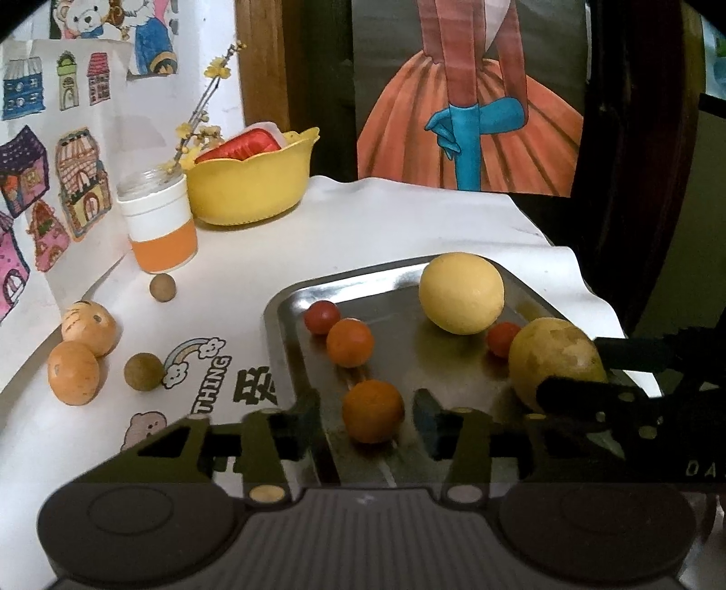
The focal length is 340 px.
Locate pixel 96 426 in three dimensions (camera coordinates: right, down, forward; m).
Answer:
(-0.184, 0.076, 0.165)

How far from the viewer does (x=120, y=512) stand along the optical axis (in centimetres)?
4.2

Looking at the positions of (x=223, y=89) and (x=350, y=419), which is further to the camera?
(x=223, y=89)

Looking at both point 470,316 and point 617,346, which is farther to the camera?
point 470,316

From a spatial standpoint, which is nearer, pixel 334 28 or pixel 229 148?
pixel 229 148

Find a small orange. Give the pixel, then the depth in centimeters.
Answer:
(372, 410), 15.2 centimeters

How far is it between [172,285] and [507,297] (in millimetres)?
299

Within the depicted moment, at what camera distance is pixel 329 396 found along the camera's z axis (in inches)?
7.67

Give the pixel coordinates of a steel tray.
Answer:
[290,312]

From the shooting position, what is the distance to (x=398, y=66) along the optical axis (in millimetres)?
589

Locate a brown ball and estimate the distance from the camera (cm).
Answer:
(144, 371), 18.5 cm

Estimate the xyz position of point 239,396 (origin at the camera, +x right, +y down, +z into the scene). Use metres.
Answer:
(-0.079, 0.051, 0.196)

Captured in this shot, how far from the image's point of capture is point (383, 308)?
0.855ft

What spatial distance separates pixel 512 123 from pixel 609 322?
0.654 meters

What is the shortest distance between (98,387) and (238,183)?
0.258 meters

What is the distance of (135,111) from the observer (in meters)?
0.278

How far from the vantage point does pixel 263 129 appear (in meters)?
0.339

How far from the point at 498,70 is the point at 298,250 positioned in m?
0.669

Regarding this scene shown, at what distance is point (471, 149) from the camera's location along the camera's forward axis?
0.710 metres

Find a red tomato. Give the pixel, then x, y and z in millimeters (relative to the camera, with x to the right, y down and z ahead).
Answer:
(322, 317), at (-30, 2, 229)

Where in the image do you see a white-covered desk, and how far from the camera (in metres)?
(372, 226), 0.390 metres

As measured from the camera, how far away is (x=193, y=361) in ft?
0.717
